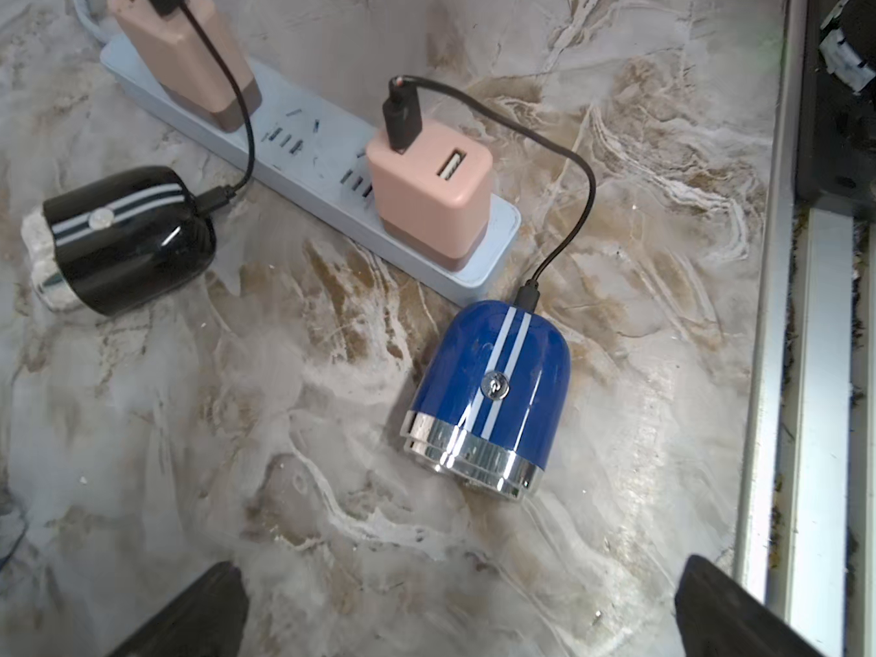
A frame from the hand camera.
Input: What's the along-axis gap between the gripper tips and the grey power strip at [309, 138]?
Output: That'd be 6.2 inches.
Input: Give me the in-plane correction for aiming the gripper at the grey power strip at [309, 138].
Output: 2.8 inches to the left and 2.8 inches up should do it.
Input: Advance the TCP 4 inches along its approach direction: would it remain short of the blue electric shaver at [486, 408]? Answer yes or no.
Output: No.
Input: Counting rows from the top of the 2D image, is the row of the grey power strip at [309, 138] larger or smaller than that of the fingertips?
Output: The row number is smaller for the grey power strip at [309, 138].
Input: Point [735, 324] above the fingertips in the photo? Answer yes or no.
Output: Yes.
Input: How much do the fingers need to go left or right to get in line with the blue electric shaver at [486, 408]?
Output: For the blue electric shaver at [486, 408]: 0.4 inches to the right.
